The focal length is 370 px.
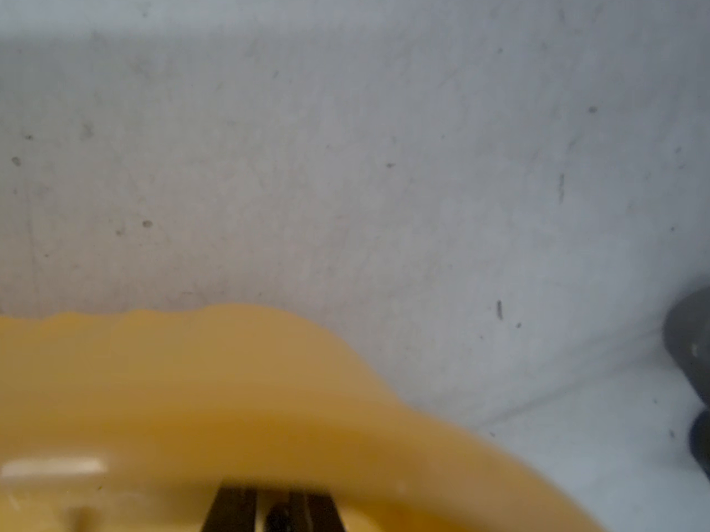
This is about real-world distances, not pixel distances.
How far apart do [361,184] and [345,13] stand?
0.113 ft

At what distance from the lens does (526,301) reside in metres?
0.106

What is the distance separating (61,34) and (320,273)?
74 millimetres

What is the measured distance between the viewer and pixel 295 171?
8.5 centimetres

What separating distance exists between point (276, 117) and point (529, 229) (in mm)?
67

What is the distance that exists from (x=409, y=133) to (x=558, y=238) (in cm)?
4.6

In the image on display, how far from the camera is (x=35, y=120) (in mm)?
68

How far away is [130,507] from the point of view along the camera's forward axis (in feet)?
0.272

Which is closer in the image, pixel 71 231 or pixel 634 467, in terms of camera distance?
pixel 71 231

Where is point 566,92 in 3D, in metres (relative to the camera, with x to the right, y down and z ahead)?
(0.047, -0.038, 0.098)

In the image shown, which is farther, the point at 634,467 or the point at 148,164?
the point at 634,467

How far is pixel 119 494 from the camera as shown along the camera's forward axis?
3.20 inches

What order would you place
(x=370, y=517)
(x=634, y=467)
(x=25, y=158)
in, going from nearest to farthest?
(x=25, y=158) < (x=370, y=517) < (x=634, y=467)

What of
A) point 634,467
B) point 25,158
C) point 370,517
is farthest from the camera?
point 634,467

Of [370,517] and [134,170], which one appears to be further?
[370,517]

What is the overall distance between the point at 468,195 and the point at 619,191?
3.8 centimetres

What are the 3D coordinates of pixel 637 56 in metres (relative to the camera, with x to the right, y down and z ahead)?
(0.063, -0.045, 0.101)

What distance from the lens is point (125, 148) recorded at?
2.91 inches

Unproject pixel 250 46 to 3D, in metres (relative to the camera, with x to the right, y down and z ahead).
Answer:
(-0.023, -0.045, 0.077)

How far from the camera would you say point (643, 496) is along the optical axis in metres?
0.128

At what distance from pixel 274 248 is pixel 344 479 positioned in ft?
0.166

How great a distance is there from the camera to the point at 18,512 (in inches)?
2.98

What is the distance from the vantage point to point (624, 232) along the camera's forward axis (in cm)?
10.9
